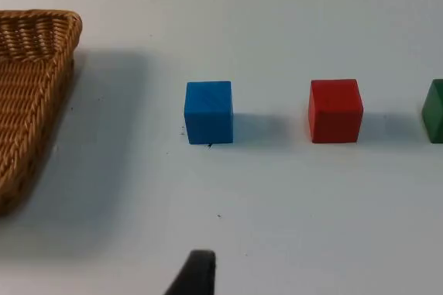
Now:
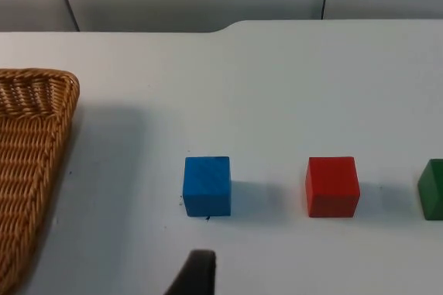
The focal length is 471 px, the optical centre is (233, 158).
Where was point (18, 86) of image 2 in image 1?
[22, 27]
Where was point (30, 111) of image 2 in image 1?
[33, 54]
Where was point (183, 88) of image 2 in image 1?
[185, 37]
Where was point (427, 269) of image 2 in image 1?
[434, 185]
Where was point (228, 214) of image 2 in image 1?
[231, 141]
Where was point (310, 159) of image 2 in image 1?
[312, 82]
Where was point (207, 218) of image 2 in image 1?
[209, 145]
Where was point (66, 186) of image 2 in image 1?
[67, 120]
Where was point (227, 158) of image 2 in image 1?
[229, 82]
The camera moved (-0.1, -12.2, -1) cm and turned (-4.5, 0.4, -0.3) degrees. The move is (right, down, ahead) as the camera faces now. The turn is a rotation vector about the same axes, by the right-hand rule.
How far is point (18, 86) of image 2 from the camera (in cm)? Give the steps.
Same point in image 1: (22, 27)
Lens distortion: small
Without the rotation = (22, 27) rotated by (4.5, -0.4, 0.3) degrees = (13, -15)
Parallax in y = -15 − 86 = -101 px
Pixels from centre = -15 − 158 = -173 px
Depth = (focal length × move down − pixels from centre × move ahead) ÷ parallax = (471 × (-12.2) − (-173) × (-1)) ÷ (-101) = (-5746.2 − 173) ÷ (-101) = -5919.2 ÷ (-101) = 58.6 cm
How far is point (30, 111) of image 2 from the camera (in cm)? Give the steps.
Same point in image 1: (33, 54)
Lens distortion: small
Without the rotation = (33, 54) rotated by (4.5, -0.4, 0.3) degrees = (26, 13)
Parallax in y = 13 − 111 = -98 px
Pixels from centre = 13 − 158 = -145 px
Depth = (focal length × move down − pixels from centre × move ahead) ÷ parallax = (471 × (-12.2) − (-145) × (-1)) ÷ (-98) = (-5746.2 − 145) ÷ (-98) = -5891.2 ÷ (-98) = 60.1 cm
